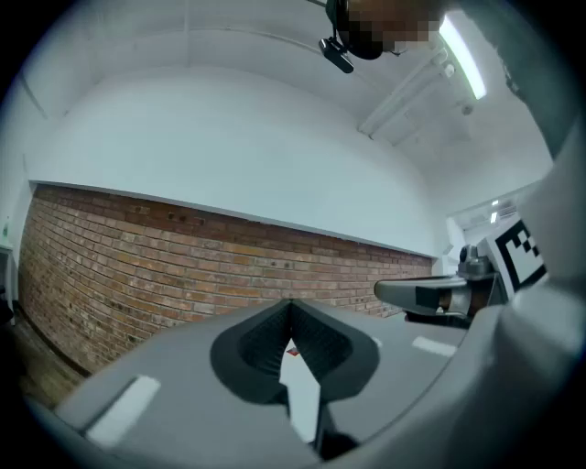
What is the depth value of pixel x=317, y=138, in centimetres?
94.8 centimetres from the camera.
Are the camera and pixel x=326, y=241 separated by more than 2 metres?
No.
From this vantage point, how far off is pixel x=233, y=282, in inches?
I'd estimate 26.9 inches.
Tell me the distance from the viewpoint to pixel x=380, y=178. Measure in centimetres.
It's 116.4 centimetres away.
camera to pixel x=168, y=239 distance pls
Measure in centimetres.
Estimated at 59.8 centimetres.
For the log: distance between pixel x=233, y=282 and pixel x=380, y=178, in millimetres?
About 1501 millimetres.
